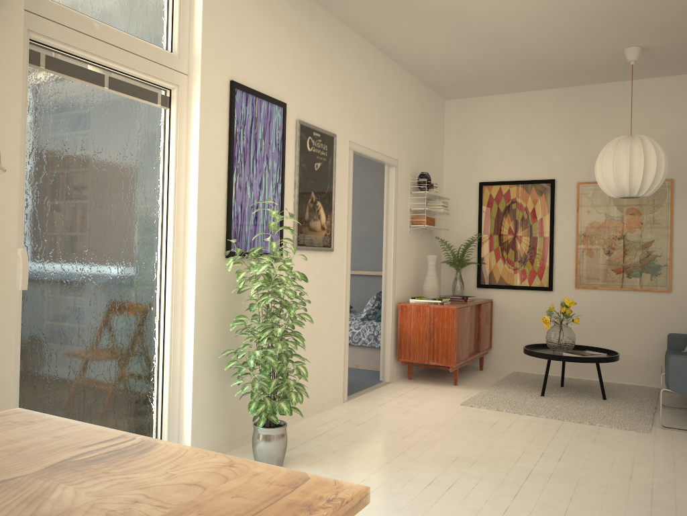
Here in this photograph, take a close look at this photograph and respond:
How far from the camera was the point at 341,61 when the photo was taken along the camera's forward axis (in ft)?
14.8

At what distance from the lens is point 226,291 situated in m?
3.36

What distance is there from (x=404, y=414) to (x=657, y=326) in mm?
2844

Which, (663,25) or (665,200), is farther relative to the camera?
(665,200)

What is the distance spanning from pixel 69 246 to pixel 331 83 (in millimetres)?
2410

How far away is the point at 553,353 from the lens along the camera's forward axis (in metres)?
5.05

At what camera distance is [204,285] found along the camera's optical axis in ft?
10.5

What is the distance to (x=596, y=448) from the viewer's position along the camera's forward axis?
3625mm

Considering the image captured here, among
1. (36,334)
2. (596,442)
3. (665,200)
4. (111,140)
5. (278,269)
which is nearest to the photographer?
(36,334)

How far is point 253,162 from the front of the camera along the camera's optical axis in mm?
3534

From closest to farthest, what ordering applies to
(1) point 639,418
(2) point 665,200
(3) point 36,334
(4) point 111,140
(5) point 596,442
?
(3) point 36,334 < (4) point 111,140 < (5) point 596,442 < (1) point 639,418 < (2) point 665,200

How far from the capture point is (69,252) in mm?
2602

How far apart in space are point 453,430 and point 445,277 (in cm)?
282

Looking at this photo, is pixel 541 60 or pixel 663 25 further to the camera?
pixel 541 60

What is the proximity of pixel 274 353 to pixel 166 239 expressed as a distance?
0.82 meters

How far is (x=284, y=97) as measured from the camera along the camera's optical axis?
384 centimetres

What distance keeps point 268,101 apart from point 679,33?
3253 mm

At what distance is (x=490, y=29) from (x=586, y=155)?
2.00 m

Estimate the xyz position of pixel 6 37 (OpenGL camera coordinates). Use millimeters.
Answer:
(-1256, 803, -2217)

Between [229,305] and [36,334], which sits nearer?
[36,334]

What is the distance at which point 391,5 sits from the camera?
4.17m

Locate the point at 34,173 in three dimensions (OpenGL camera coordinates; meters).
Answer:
(-1.27, 0.33, -2.45)

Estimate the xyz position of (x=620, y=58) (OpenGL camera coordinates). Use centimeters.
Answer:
(239, 168, -512)
